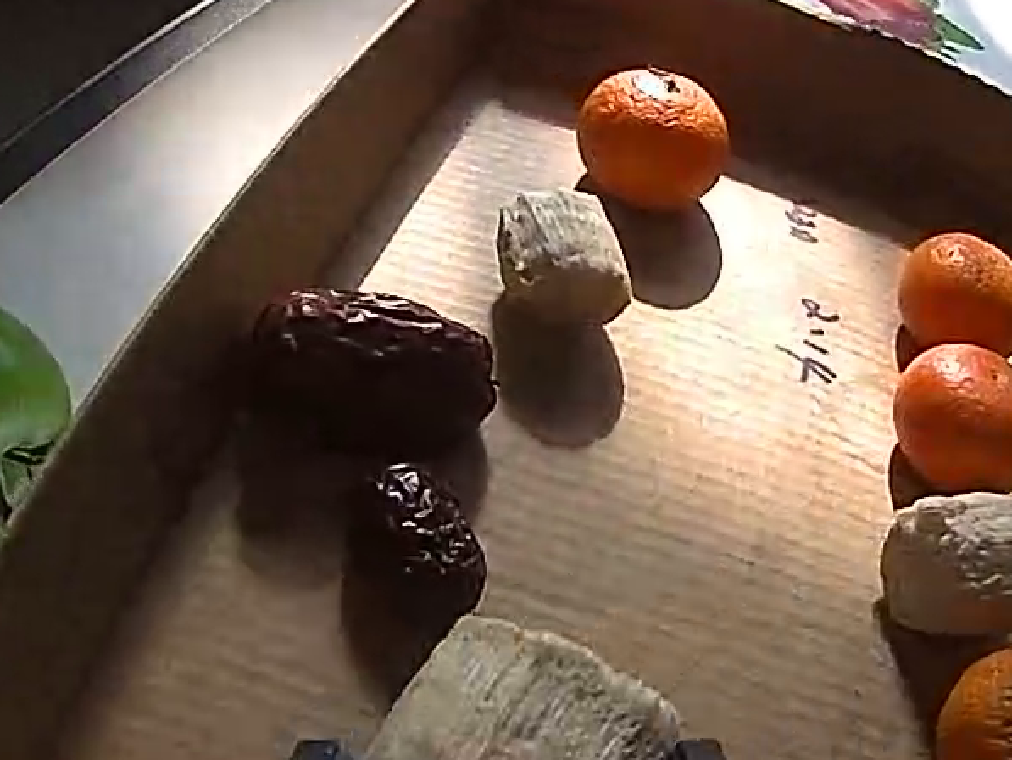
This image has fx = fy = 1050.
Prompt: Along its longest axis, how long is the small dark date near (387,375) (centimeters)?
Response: 4.4

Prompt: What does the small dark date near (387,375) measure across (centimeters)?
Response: 2.7

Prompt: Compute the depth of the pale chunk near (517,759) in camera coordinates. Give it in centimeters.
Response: 10.5

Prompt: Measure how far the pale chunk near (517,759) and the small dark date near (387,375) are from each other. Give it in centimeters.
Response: 8.5

